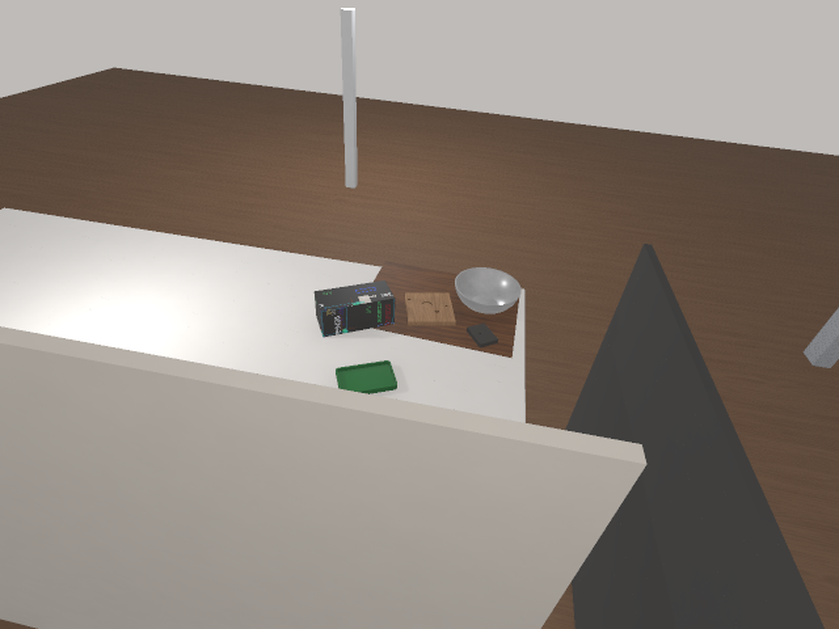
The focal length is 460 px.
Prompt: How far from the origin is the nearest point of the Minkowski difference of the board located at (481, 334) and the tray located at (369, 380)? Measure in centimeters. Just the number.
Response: 22.1

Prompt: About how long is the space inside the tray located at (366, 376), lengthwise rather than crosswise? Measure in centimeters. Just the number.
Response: 11.4

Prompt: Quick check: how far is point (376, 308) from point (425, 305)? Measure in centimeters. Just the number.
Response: 15.8

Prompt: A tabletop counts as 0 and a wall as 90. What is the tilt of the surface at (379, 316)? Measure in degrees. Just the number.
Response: 90

